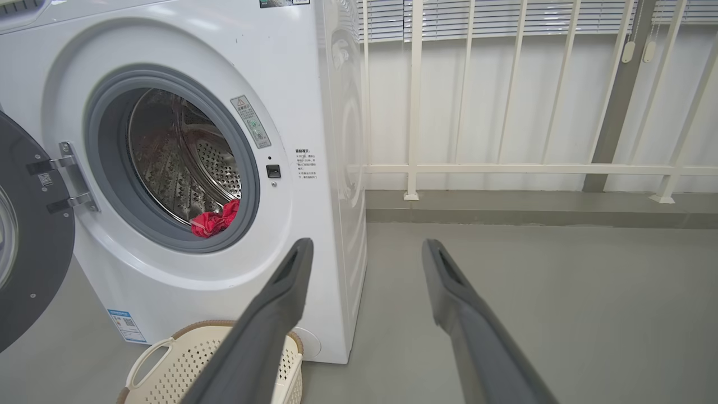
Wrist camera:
Of pixel (464,47) and pixel (331,193), the camera is closer to pixel (331,193).
Between pixel (643,41) and pixel (570,147), the more distant from the lens is pixel (570,147).
As the crow flies, pixel (464,47) to pixel (447,34) is 0.11 meters.
The depth of pixel (482,212) is 1.28 meters.
Straight-line distance, pixel (331,193) to pixel (643,41): 1.47 meters.
In this image, the depth of pixel (111,386) is roughly 0.63 meters.
Pixel (447,34) appears at a camera distance of 1.21 meters.
